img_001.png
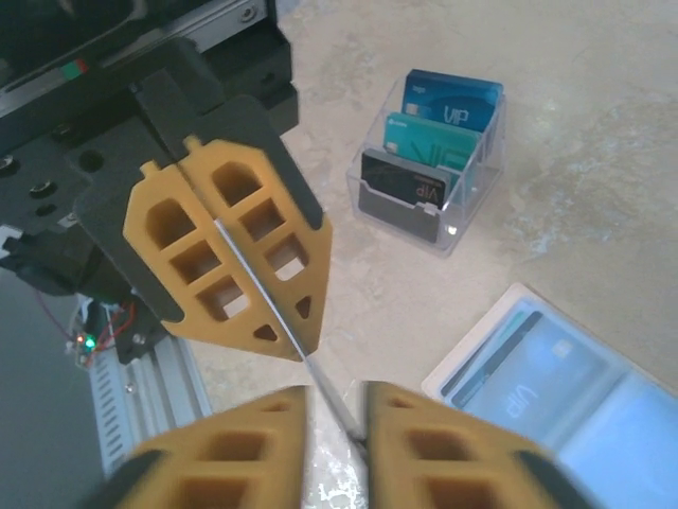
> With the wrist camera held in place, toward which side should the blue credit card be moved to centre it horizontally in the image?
left
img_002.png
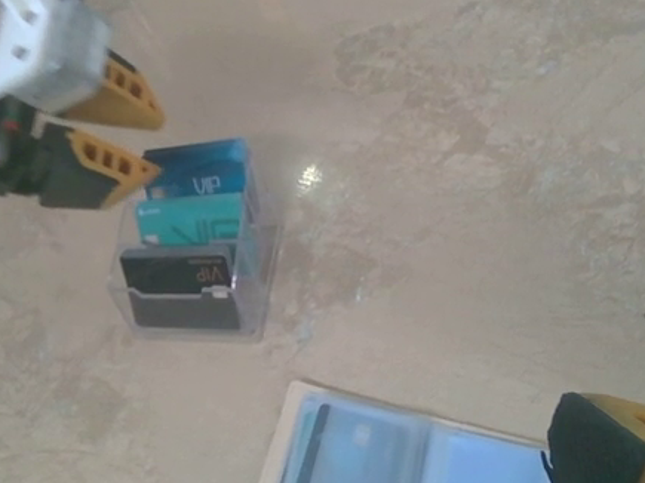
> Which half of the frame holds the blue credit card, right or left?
left
